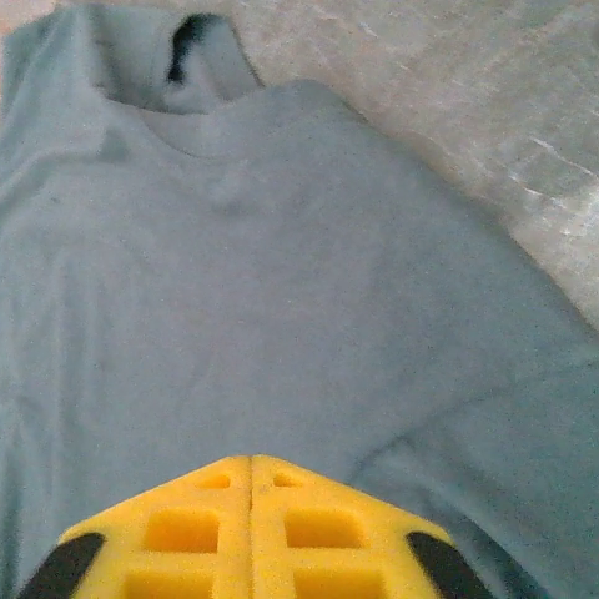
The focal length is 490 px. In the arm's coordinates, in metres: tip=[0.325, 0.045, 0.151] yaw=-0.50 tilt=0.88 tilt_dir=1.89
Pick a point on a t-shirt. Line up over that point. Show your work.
T-shirt: at (216, 271)
Going straight down, the gripper lands at: (477, 409)
Offset right in the image ≈ -0.145 m
Offset up in the image ≈ 0.069 m
Image right, in the arm's axes = (cos(yaw), sin(yaw)) = (cos(-0.50), sin(-0.50)) = (0.878, -0.479)
Image up, in the arm's axes = (-sin(yaw), cos(yaw)) = (0.479, 0.878)
Move = offset right × image right + offset up × image up = -0.145 × (0.878, -0.479) + 0.069 × (0.479, 0.878) = (-0.094, 0.130) m
Goal = tip + move = (0.325, 0.045) + (-0.094, 0.130) = (0.231, 0.175) m
Distance to move = √((-0.094)² + 0.130²) = 0.160 m
Already lined up (within 0.02 m)? 0.160 ≥ 0.02, so no
